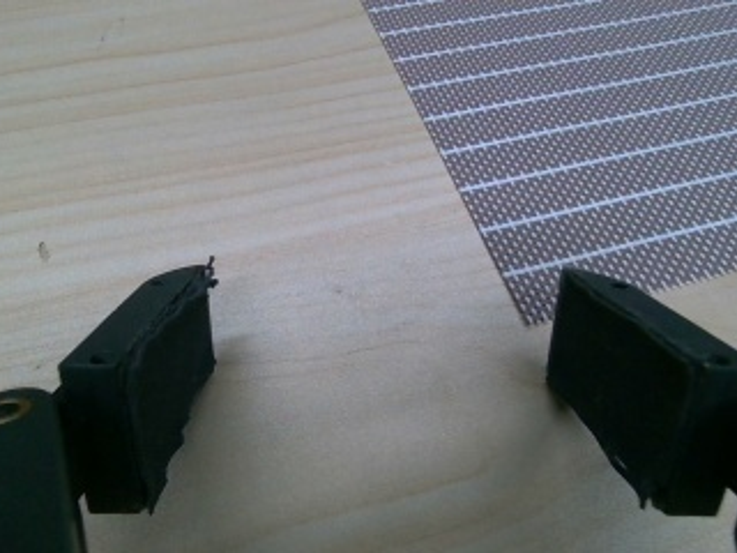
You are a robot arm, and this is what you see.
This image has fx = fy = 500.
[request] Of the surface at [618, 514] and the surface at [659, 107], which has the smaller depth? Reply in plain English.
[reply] The surface at [618, 514] is in front.
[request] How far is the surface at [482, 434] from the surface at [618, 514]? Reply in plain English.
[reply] About 27 millimetres apart.
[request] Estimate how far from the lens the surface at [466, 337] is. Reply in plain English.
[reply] Roughly 109 millimetres from the viewpoint.
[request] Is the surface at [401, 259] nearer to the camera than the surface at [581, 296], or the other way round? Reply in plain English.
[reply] The surface at [581, 296], I think.
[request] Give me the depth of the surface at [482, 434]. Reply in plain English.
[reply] It's roughly 99 millimetres from the lens.
